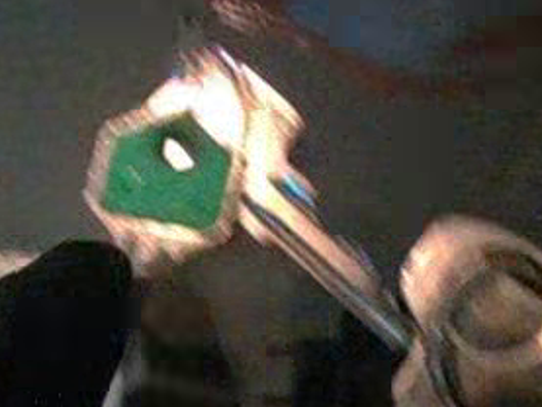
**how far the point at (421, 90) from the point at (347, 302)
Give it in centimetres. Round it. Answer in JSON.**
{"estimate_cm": 3}

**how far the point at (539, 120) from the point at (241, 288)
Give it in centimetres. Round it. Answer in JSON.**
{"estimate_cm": 5}

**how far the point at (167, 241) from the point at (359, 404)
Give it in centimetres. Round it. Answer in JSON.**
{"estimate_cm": 4}

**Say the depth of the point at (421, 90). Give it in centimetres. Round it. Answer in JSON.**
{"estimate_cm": 12}

